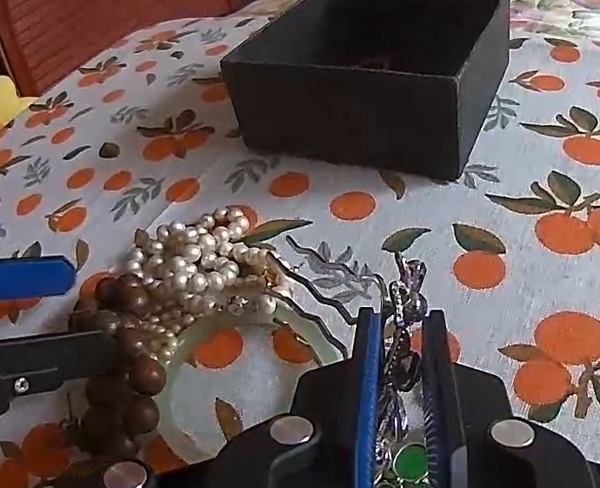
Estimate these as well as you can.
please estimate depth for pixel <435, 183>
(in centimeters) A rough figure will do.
25 centimeters
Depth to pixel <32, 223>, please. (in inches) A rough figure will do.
12 inches
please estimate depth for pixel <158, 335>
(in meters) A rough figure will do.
0.21 meters
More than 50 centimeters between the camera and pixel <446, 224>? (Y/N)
N
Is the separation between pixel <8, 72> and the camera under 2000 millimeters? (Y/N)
Y
